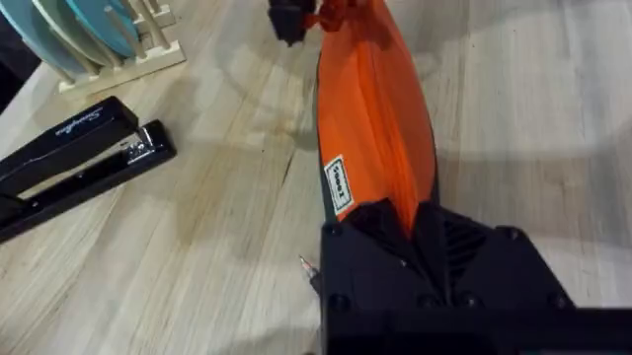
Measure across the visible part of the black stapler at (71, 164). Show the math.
Actual size ≈ 6.6 cm
Opposite edges: (53, 127), (89, 199)
Size in pixels = √((89 − 53)² + (199 − 127)²) = 80 px
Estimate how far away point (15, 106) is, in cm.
37.6
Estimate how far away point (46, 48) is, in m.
0.31
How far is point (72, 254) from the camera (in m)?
0.29
